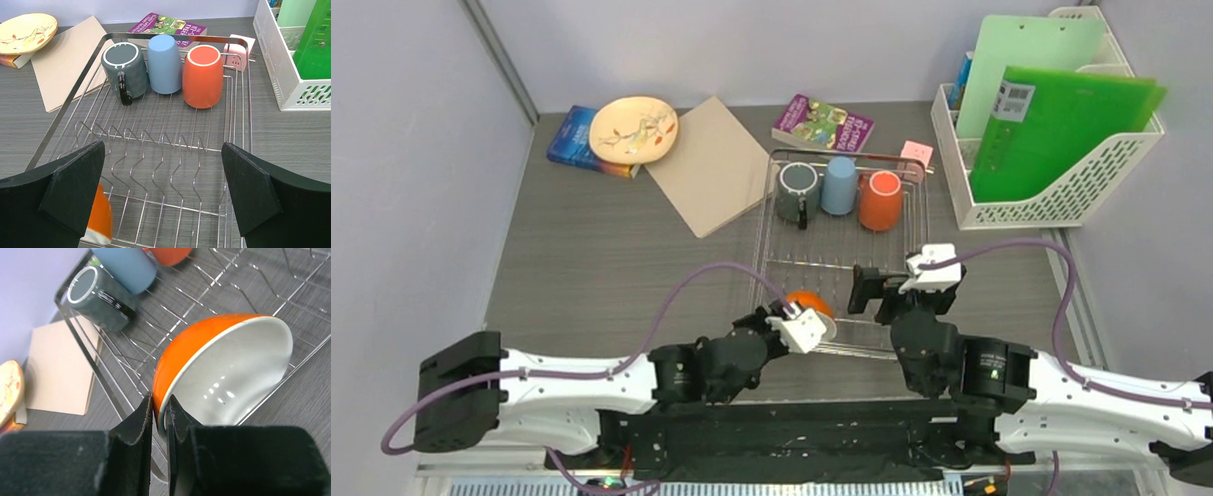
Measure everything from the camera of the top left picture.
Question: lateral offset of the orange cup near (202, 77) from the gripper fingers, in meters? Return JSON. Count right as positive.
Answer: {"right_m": 0.066}

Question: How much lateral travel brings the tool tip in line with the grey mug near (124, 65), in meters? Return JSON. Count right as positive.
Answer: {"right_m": -0.077}

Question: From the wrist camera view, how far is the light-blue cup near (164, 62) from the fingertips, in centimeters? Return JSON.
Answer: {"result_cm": 27.3}

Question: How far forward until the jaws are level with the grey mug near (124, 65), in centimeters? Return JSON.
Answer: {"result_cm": 24.7}

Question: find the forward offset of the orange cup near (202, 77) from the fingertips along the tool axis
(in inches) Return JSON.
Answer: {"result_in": 8.2}

